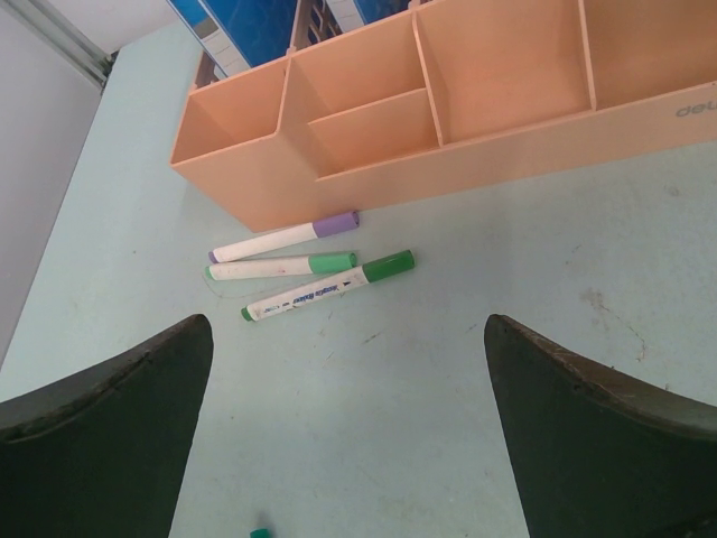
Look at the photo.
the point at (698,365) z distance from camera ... 21.4 cm
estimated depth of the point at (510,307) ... 26.1 cm
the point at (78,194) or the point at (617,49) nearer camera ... the point at (617,49)
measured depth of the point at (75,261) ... 46.1 cm
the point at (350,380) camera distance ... 28.3 cm
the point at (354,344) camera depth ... 29.2 cm
